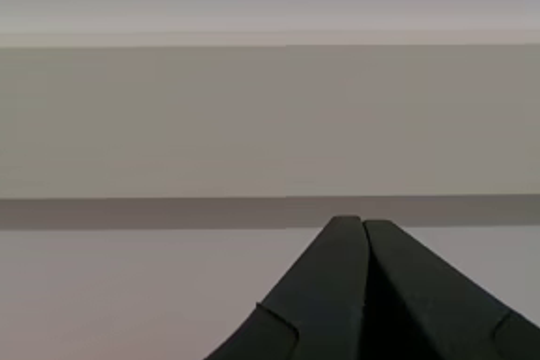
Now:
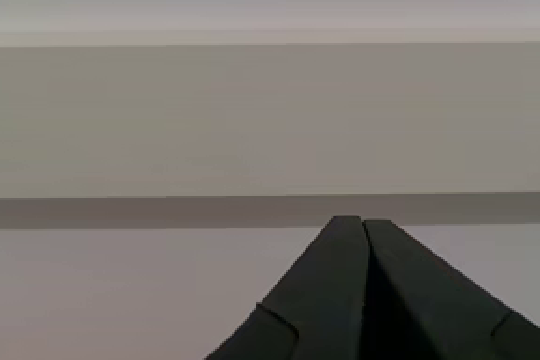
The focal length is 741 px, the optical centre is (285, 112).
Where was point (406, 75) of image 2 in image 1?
out of view
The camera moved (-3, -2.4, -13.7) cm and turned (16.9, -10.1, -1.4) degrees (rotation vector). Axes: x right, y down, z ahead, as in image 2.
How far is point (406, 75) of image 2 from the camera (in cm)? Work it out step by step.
In image 1: out of view, so can't triangulate
Depth: about 31.0 cm
